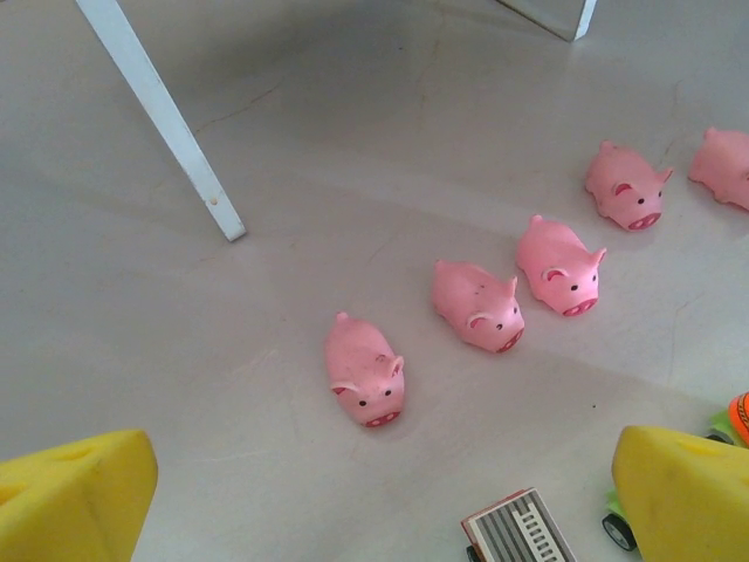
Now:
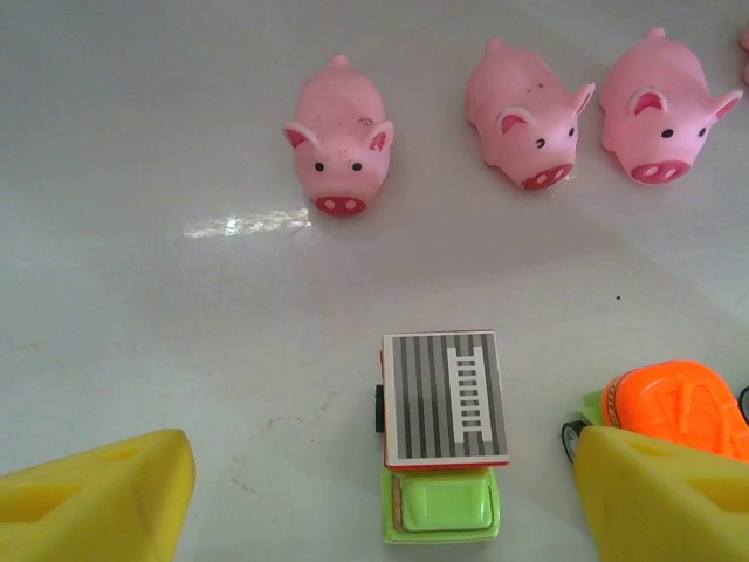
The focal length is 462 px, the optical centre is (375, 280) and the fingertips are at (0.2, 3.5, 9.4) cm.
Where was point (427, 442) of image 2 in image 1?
out of view
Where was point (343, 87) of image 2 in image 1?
[355, 338]
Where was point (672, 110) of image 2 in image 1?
[571, 274]
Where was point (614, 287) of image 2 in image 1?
[588, 399]
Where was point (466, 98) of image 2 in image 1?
[433, 303]
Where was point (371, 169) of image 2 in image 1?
[396, 389]
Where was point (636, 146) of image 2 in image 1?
[558, 299]
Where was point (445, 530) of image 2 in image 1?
out of view
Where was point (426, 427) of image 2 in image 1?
out of view
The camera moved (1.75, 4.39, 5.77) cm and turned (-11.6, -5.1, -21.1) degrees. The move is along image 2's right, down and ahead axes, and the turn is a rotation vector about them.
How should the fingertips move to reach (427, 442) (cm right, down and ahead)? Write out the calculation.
In image 1: out of view, so can't triangulate
Depth by eye ~ 9.6 cm
Right of the camera = (x - centre x) * depth / focal length = (427 - 375) * 9.6 / 462 = 1.1 cm
Down from the camera = (y - centre y) * depth / focal length = (442 - 280) * 9.6 / 462 = 3.4 cm
Offset = (right, down, depth) - fingertips = (1.1, 3.4, 9.6) - (0.2, 3.5, 9.4) = (0.9, -0.1, 0.2) cm
Would the fingertips close on that exact spot? yes
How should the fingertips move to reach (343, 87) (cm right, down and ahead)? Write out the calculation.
In image 1: (355, 338)
Lens distortion: small
Without the rotation = (355, 338) rotated by (11.6, 5.1, 21.1) degrees = (393, 243)
Shift in y = 243 - 87 = 156 px
Pixels from centre = 243 - 280 = -37 px
Depth = (focal length * move down - pixels from centre * move ahead) / shift = (462 * 4.39 - (-37) * 5.77) / 156 = (2028.18 - (-213.49)) / 156 = 2241.67 / 156 = 14.4 cm
Right of the camera = (x - centre x) * depth / focal length = (343 - 375) * 14.4 / 462 = -1.0 cm
Down from the camera = (y - centre y) * depth / focal length = (87 - 280) * 14.4 / 462 = -6.0 cm
Offset = (right, down, depth) - fingertips = (-1.0, -6.0, 14.4) - (0.2, 3.5, 9.4) = (-1.2, -9.5, 5.0) cm
Would the fingertips close on that exact spot? no
